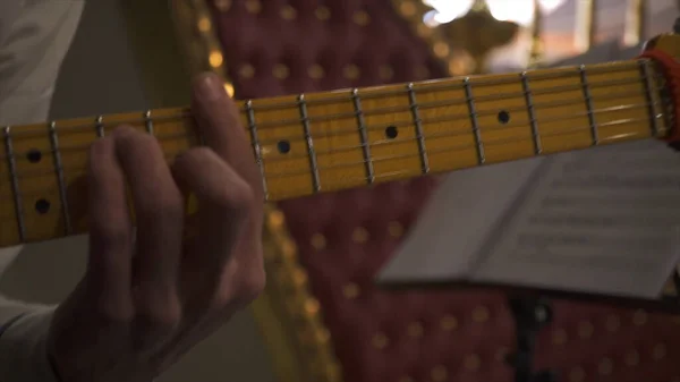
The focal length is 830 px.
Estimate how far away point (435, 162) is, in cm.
44.3
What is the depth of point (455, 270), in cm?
57.1
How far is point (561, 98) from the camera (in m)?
0.478
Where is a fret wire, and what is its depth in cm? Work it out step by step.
Location: (60, 177)
Opposite edges: (51, 121), (68, 234)
Size in the image = sqrt((68 - 51)**2 + (234 - 121)**2) = 114 px
True size ~ 5.2 cm
Distance = focal length * true size / size in the image = 830 * 5.2 / 114 = 37.9 cm
